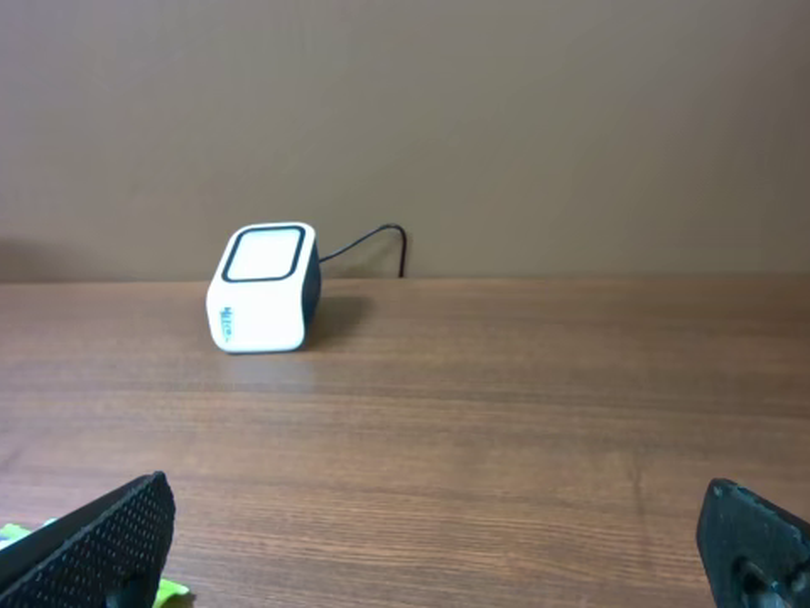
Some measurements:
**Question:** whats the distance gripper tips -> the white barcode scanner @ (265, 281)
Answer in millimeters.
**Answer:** 432

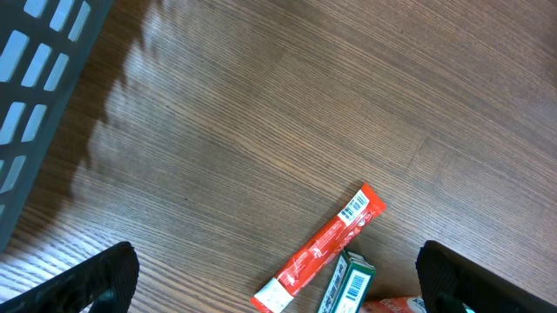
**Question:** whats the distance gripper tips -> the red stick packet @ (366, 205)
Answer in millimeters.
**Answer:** 196

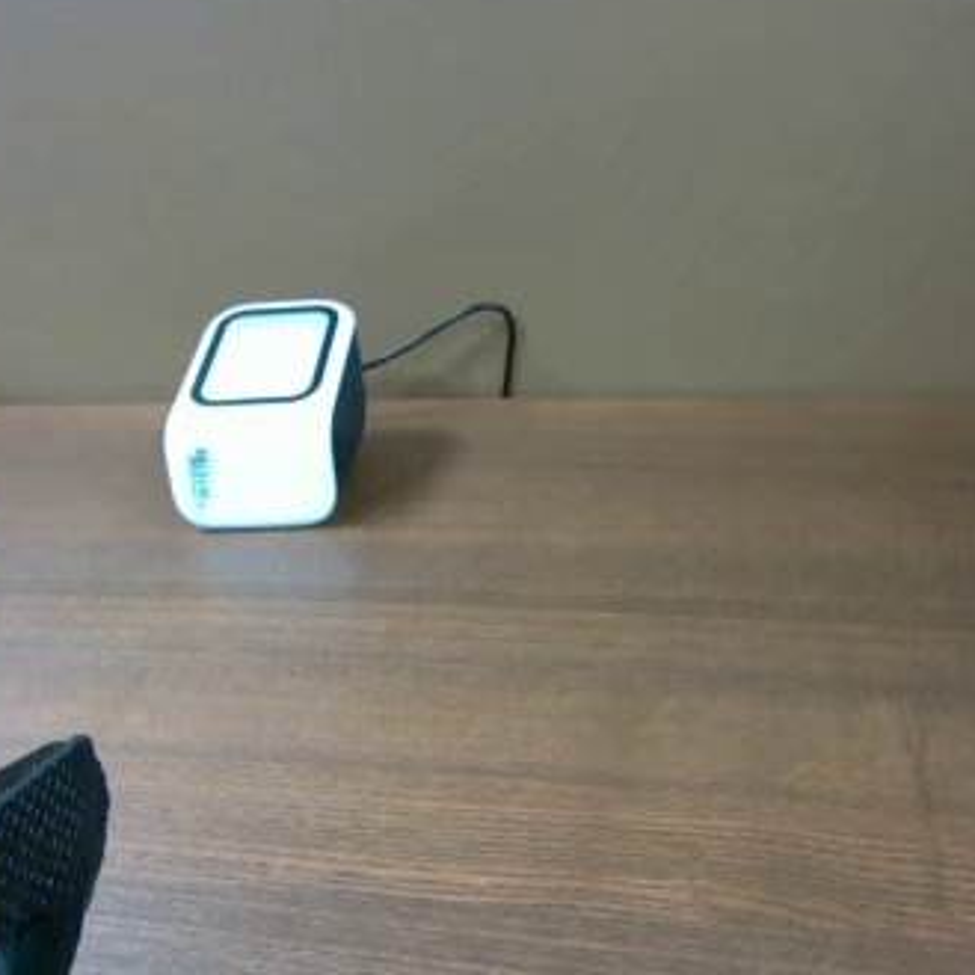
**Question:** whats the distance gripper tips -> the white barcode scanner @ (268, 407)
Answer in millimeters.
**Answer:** 429

